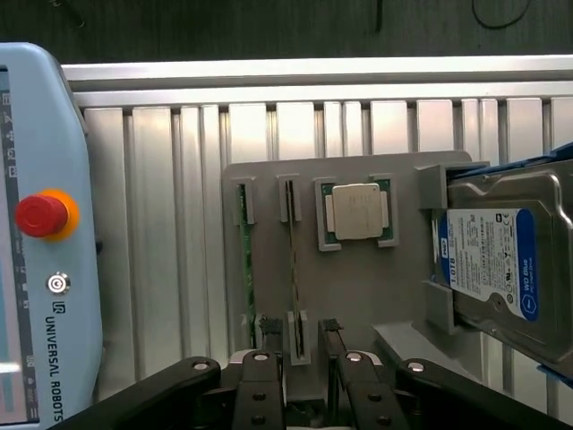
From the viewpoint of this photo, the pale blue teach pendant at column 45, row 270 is 254 millimeters away.
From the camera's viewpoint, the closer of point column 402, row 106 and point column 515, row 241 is point column 515, row 241.
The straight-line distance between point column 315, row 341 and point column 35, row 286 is 217 millimeters.
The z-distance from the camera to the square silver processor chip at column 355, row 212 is 277 millimeters.
